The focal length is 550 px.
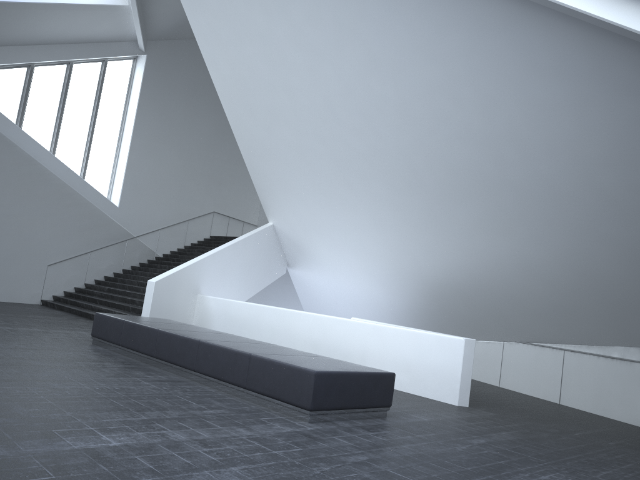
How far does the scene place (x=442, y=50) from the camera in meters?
8.64

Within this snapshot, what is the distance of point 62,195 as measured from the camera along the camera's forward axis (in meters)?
18.2

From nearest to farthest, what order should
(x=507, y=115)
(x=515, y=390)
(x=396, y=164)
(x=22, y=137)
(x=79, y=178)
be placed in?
1. (x=507, y=115)
2. (x=396, y=164)
3. (x=515, y=390)
4. (x=22, y=137)
5. (x=79, y=178)

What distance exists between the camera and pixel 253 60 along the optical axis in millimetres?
12722

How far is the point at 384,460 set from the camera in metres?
4.98

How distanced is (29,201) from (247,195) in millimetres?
11104

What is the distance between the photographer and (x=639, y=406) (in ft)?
31.8

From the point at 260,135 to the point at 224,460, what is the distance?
11606mm

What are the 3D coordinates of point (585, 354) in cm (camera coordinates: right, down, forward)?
(522, 225, 1090)

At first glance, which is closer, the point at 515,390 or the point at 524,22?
the point at 524,22

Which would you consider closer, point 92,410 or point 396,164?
point 92,410

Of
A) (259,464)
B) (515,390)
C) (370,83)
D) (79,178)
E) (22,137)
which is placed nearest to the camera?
(259,464)

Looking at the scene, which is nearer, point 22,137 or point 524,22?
point 524,22

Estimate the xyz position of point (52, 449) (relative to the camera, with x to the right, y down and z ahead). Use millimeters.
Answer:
(-1925, 1511, 3994)

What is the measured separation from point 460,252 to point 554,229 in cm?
264

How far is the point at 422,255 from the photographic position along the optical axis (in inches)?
516

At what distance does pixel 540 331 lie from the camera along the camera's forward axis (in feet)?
38.3

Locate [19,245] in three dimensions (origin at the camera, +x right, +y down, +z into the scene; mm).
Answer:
(-9215, 182, 17007)

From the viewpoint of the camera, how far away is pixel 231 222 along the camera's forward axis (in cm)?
2588

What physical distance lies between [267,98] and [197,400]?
8730 millimetres

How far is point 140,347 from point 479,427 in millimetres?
5232

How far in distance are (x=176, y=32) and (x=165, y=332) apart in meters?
16.4

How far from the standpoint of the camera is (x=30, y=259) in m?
17.3
